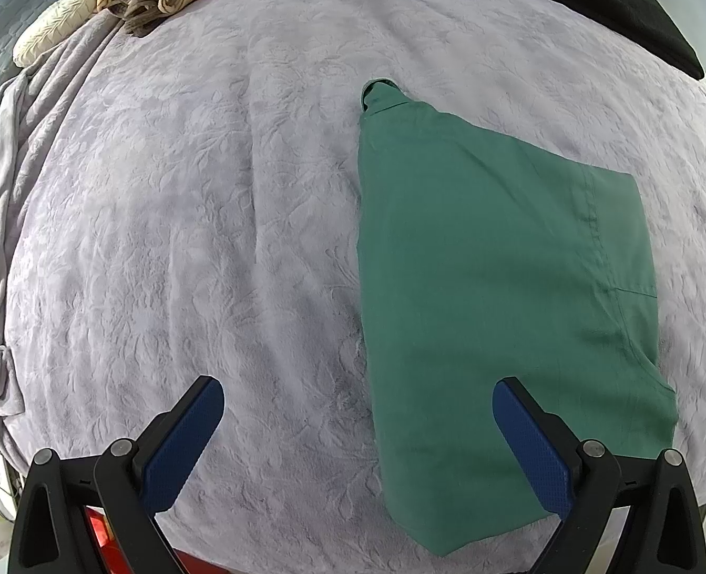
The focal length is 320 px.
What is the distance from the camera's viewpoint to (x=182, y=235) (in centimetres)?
29.4

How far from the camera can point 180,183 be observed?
1.023 feet

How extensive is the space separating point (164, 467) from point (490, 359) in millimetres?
194

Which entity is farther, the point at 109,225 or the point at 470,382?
the point at 109,225

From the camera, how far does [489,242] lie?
0.715 ft

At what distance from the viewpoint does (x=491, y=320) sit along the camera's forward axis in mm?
206

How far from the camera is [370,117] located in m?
0.290

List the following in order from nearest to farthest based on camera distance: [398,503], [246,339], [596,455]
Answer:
[596,455]
[398,503]
[246,339]

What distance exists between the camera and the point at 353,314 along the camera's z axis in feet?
0.835

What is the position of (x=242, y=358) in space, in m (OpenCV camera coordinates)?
(-0.092, 0.060, 0.254)

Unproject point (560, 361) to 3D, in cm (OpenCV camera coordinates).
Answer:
(14.8, 5.4, 19.3)

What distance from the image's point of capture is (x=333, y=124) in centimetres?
30.3

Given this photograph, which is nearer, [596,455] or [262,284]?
[596,455]

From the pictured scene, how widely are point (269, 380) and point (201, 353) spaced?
7.0 cm

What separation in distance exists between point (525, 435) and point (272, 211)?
269 mm

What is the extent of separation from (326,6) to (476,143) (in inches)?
14.55

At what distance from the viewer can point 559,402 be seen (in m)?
0.187

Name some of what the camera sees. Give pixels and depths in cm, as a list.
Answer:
- bed (170, 220): 30.2 cm
- green trousers (490, 305): 21.0 cm
